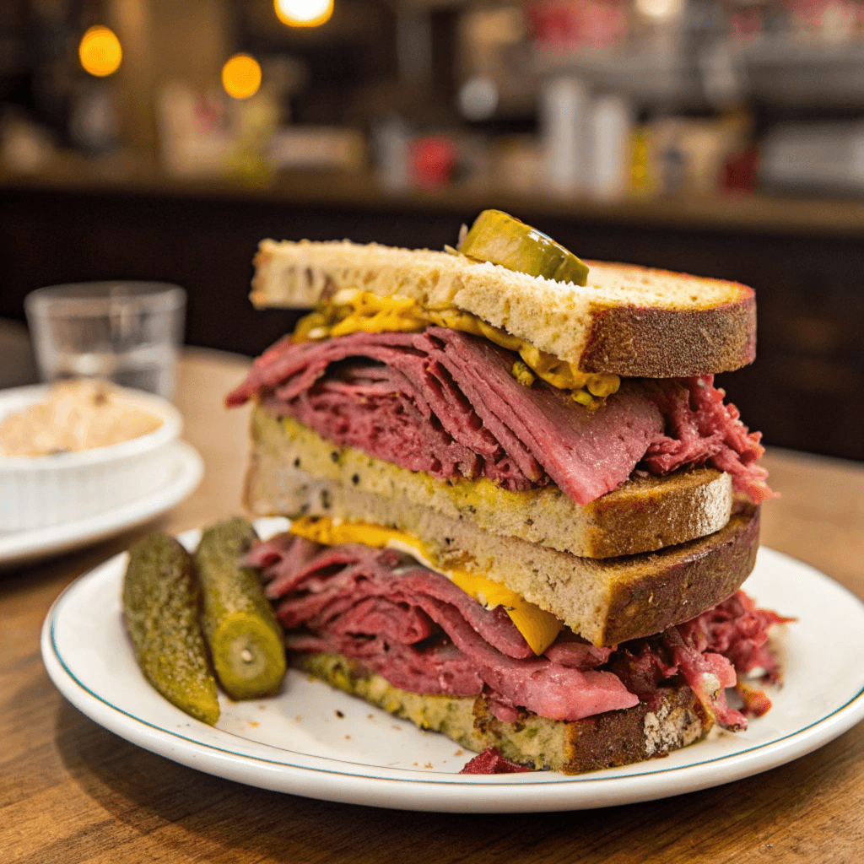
What depth would a depth sensor at the camera report for the spot at pixel (332, 726)? [centimeters] Roughly is fine. Say it as you would aloud.
thirty-seven centimetres

What's the depth to the dill pickle spear at (170, 625)? [centimeters] Roughly is fine. Say it as you would aloud.
thirty-eight centimetres

Which is farther from the spot the photo was taken from, the clear water glass at (109, 332) or the pickle slice on top at (521, 248)?
the clear water glass

How far does the pastrami sandwich half at (512, 493) sit from the clear water glass at (109, 332)? [centimeters] Roughly is fine. Say it as you would aloud.
thirty-four centimetres

Range to the rye bread slice at (532, 564)? [centimeters] Roughly is fine. Say it as you would aloud.
thirty-six centimetres

Please give distance of the dill pickle spear at (170, 625) from the rye bread slice at (532, 564). [centimeters] Roughly is fine. Say it as you would aloud.
nine centimetres

